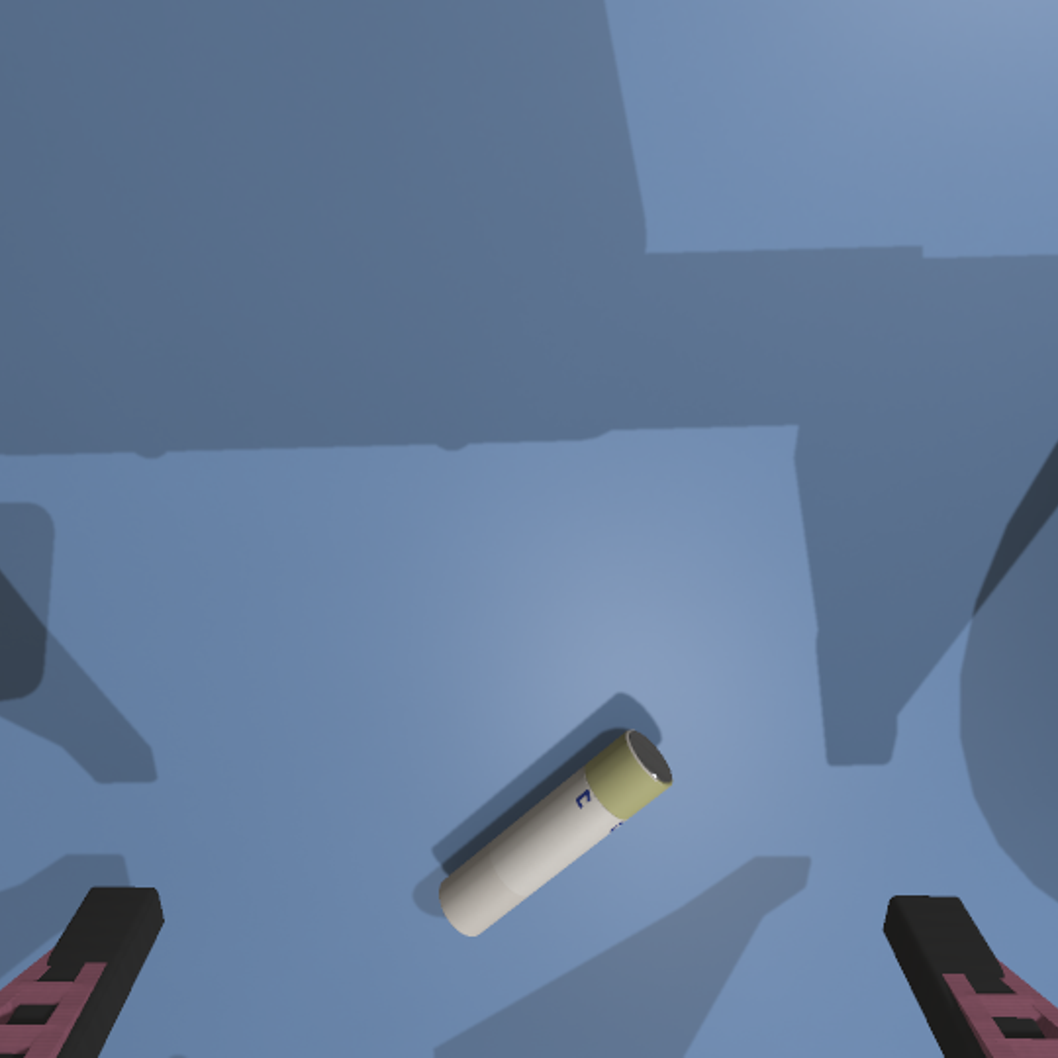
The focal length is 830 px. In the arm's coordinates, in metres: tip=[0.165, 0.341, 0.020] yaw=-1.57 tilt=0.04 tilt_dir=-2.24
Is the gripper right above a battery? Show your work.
Battery: pixel (555, 833)
Where the gripper would land: (519, 857)
Offset right in the image ≈ 0.006 m
Offset up in the image ≈ 0.005 m
Image right, in the arm's axes = (cos(yaw), sin(yaw)) = (cos(-1.57), sin(-1.57)) = (0.001, -1.000)
Image up, in the arm's axes = (-sin(yaw), cos(yaw)) = (1.000, 0.001)
Move = offset right * image right + offset up * image up = 0.006 * (0.001, -1.000) + 0.005 * (1.000, 0.001) = (0.005, -0.006) m
Target = tip + move = (0.165, 0.341) + (0.005, -0.006) = (0.170, 0.335) m
Length of the move = sqrt(0.005^2 + (-0.006)^2) = 0.008 m
Lined up (within 0.02 m)? 0.008 < 0.02, so yes
